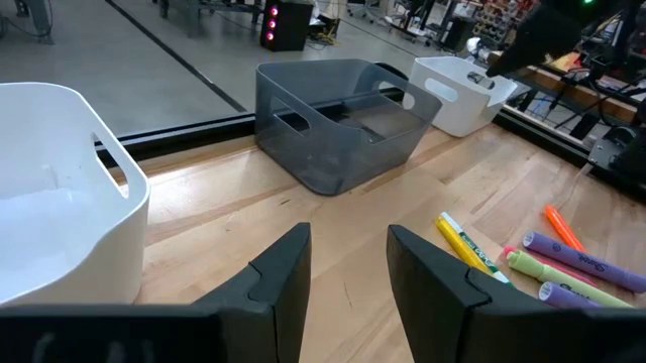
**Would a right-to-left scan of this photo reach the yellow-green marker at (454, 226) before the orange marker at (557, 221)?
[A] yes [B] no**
B

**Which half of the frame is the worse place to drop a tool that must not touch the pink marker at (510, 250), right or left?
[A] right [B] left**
A

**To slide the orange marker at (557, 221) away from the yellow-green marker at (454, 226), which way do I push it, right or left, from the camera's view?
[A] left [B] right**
B

